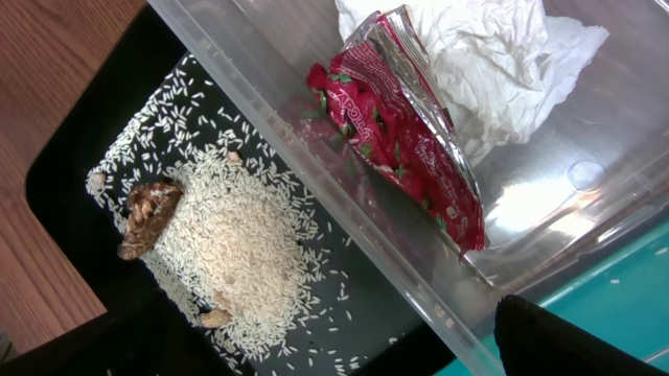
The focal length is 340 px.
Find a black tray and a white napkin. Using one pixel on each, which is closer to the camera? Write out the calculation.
Black tray: pixel (150, 51), depth ≈ 22.7 cm
White napkin: pixel (509, 53), depth ≈ 16.3 cm
Compare the depths: 16.3 < 22.7
Answer: white napkin
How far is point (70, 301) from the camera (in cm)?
29.9
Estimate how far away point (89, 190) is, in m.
0.275
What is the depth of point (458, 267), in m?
0.200
